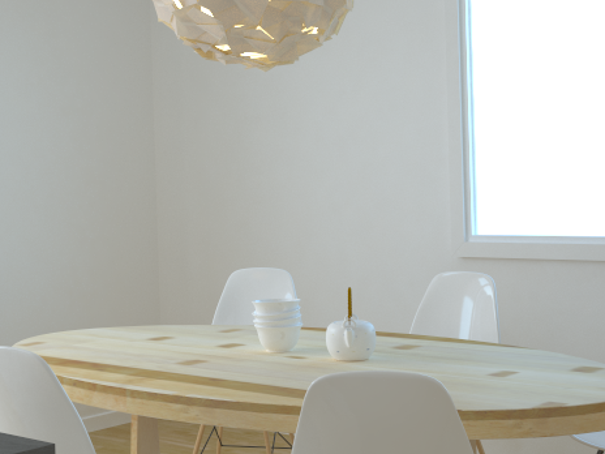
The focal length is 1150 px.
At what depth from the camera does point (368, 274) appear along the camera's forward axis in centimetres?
532

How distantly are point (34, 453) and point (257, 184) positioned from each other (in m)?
4.36

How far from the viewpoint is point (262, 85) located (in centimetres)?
567

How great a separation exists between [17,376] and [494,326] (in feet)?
6.49

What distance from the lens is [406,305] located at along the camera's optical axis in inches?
205

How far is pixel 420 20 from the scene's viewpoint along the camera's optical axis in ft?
16.6

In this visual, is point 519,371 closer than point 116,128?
Yes

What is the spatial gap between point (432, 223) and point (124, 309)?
183 cm

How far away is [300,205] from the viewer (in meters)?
5.55

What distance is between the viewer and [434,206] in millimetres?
5068

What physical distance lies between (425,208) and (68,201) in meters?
1.83

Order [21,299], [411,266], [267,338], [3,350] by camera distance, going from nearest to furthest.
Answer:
[3,350] < [267,338] < [411,266] < [21,299]

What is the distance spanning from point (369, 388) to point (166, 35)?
4217 mm

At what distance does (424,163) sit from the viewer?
5.09 metres

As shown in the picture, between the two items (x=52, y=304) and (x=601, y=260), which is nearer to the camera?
(x=601, y=260)

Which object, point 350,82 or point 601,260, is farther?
point 350,82

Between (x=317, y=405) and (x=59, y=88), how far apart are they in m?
3.84

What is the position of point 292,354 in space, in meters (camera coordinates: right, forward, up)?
(-0.03, 3.52, -0.39)

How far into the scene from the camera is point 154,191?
20.3ft

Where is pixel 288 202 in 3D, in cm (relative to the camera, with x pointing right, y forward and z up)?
(-7, 560, 12)

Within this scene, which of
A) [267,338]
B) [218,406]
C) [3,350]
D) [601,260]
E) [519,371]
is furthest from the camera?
[601,260]

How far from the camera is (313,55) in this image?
546 cm

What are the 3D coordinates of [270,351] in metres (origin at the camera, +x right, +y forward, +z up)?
(-0.10, 3.57, -0.38)
